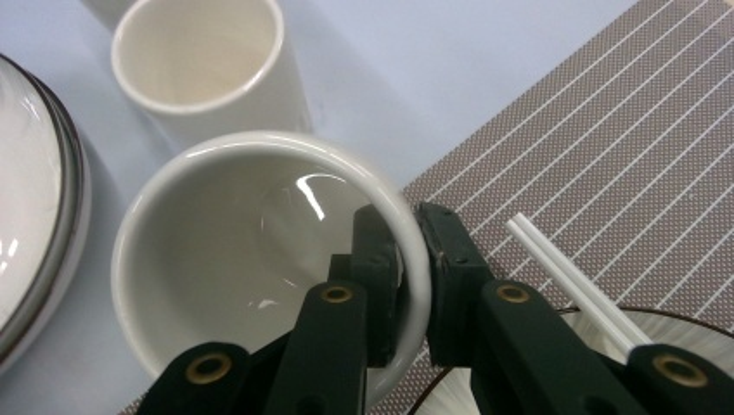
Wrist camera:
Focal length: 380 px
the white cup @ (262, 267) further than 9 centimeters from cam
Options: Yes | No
Yes
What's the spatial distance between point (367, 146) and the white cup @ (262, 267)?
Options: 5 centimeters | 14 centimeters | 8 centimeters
8 centimeters
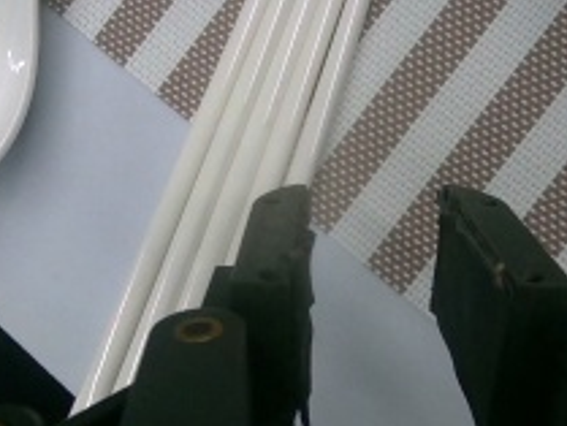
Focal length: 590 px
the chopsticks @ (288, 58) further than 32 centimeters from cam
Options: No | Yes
No
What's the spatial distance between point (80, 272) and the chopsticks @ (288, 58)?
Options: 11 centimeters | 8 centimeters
8 centimeters
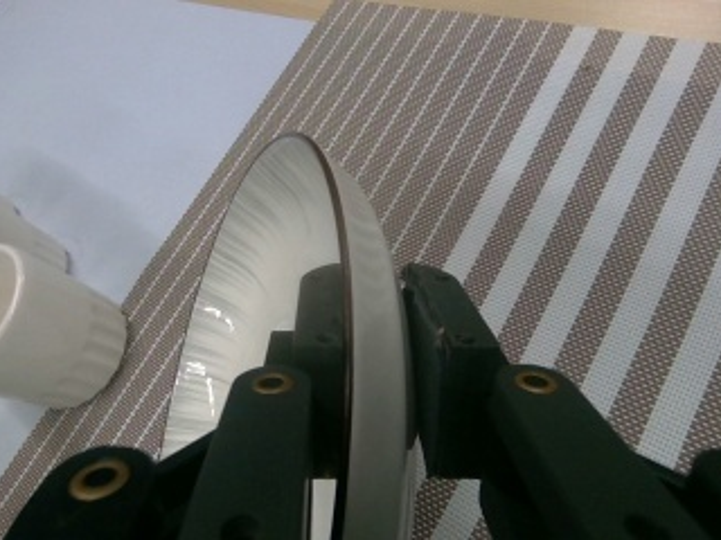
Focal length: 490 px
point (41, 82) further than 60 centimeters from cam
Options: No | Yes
No
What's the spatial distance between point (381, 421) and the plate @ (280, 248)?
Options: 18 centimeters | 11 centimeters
11 centimeters
